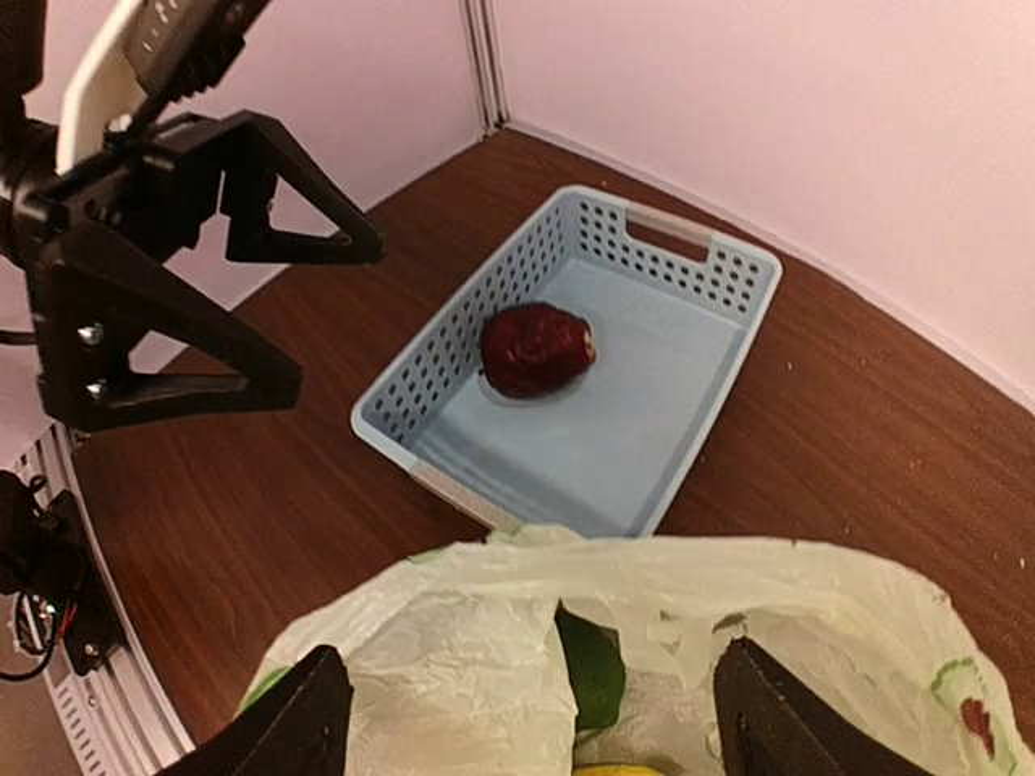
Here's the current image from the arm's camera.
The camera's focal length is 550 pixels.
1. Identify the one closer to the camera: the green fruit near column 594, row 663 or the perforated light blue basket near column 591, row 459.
The green fruit.
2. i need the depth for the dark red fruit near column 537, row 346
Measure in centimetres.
~39.8 centimetres.
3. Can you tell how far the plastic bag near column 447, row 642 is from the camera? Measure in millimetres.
~211 millimetres.
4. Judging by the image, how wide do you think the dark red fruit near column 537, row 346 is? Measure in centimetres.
~8.2 centimetres.
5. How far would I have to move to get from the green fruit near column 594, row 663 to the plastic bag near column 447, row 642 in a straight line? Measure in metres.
~0.118 metres.
